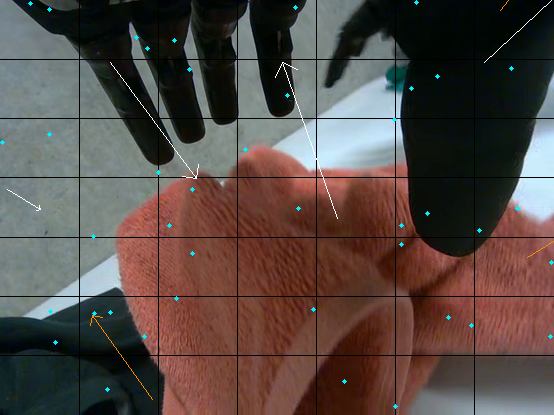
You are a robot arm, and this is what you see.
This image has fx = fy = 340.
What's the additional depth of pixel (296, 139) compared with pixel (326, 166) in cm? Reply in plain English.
Looks like 26.2 centimetres.
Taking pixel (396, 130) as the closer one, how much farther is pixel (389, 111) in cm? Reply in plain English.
10.4 centimetres.
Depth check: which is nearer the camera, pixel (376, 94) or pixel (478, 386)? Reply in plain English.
Should be pixel (478, 386).
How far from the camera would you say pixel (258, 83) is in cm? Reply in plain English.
Pixel (258, 83) sits about 77.9 centimetres away.
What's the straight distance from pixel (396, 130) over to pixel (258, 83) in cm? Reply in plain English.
Around 40.9 centimetres.
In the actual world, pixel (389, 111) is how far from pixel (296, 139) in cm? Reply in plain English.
Straight line: 22.6 centimetres.
